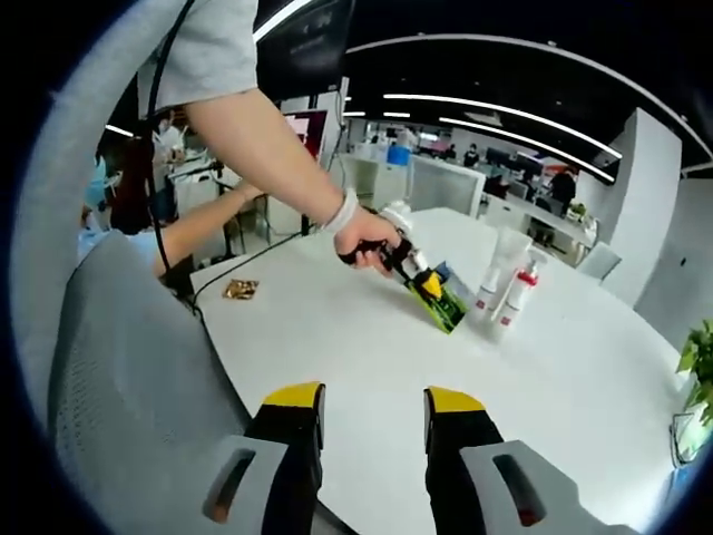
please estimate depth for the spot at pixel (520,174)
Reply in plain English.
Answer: From the lens, the spot at pixel (520,174) is about 3.64 m away.
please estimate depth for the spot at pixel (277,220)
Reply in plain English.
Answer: From the lens, the spot at pixel (277,220) is about 2.00 m away.
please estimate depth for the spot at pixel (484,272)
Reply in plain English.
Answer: From the lens, the spot at pixel (484,272) is about 0.59 m away.
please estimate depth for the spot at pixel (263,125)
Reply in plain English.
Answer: From the lens, the spot at pixel (263,125) is about 0.21 m away.
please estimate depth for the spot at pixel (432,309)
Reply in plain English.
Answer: From the lens, the spot at pixel (432,309) is about 0.41 m away.
